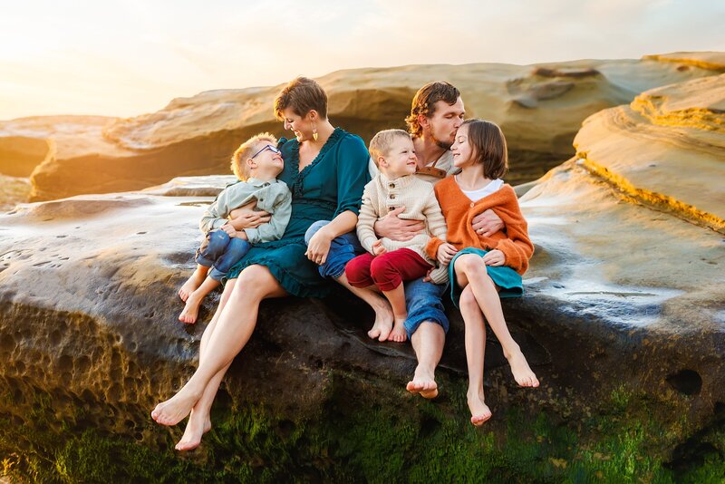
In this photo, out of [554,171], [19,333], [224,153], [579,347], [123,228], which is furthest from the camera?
[224,153]

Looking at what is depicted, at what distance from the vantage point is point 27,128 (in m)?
18.8

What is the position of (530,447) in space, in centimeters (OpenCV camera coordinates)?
(70, 85, 283)

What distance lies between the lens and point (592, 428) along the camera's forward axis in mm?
2822

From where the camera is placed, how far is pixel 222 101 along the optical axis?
51.6ft

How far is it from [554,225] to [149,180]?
12.9 m

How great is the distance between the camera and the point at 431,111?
10.8 ft

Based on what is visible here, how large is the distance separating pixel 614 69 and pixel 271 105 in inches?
277

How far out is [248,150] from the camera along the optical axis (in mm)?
3264

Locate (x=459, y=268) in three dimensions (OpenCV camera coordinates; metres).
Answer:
(0.39, 0.11, 2.73)

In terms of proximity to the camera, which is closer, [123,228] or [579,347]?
[579,347]

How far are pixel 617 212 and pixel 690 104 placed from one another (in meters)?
1.80

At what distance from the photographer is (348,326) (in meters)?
3.09

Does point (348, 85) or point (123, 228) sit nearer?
point (123, 228)

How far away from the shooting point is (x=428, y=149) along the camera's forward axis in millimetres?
3396

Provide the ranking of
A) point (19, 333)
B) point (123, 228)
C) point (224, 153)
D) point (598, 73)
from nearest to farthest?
1. point (19, 333)
2. point (123, 228)
3. point (598, 73)
4. point (224, 153)

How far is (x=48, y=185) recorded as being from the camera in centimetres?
1575

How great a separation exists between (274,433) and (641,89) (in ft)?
39.0

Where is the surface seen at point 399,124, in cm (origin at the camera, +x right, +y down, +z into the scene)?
(74, -237, 1377)

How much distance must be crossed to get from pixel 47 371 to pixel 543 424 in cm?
252

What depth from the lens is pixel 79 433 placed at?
3674 millimetres

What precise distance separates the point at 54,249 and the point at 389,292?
2.42 m

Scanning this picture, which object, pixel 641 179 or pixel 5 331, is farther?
pixel 641 179
